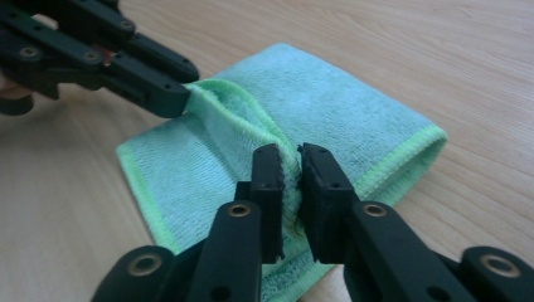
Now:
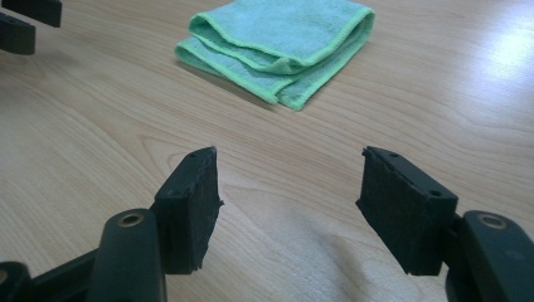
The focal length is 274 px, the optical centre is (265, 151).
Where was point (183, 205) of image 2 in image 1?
on the gripper
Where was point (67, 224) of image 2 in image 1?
out of view
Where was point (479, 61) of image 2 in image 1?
out of view
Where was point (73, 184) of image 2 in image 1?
[77, 261]
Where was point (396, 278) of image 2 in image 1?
out of view
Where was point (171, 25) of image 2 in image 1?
[222, 44]
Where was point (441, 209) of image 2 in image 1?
on the gripper
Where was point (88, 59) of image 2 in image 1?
hidden
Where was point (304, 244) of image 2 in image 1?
out of view
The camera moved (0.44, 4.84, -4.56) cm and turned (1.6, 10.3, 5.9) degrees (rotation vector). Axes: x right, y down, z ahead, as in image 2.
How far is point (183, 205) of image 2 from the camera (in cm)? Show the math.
In image 1: it moves with the camera, so can't triangulate
Depth ≈ 6.2 cm
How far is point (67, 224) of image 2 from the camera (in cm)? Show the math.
In image 1: out of view, so can't triangulate
Depth ≈ 14.1 cm
